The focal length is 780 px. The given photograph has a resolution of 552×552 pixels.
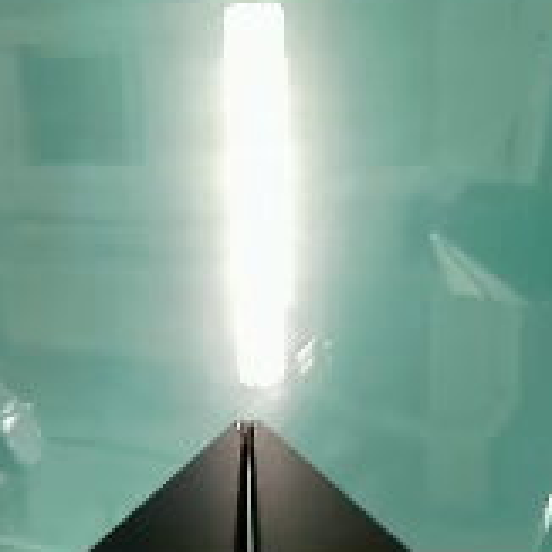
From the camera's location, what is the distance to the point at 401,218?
279mm

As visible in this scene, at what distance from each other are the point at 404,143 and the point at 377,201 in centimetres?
2.2

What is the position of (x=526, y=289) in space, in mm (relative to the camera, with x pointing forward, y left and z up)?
(274, -85, -5)

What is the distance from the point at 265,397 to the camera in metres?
0.312

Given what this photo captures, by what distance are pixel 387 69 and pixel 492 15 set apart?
0.035 metres

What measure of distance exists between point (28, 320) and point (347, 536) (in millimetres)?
240

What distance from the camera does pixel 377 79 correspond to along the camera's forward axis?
0.884 ft

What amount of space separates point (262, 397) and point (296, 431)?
0.019m

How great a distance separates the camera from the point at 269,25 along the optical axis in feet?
0.902

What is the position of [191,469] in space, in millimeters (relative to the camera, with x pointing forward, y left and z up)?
(162, 18, -41)

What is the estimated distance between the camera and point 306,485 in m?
0.153

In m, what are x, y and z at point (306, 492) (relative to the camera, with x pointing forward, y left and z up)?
(0.150, -0.006, -0.042)

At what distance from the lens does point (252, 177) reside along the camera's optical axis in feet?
0.953

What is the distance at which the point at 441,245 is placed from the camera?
0.277 metres

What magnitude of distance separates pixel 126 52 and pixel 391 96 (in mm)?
100

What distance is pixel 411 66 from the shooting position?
0.870 ft

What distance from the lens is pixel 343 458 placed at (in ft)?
1.014

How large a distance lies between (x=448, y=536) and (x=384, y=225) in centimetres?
12.5
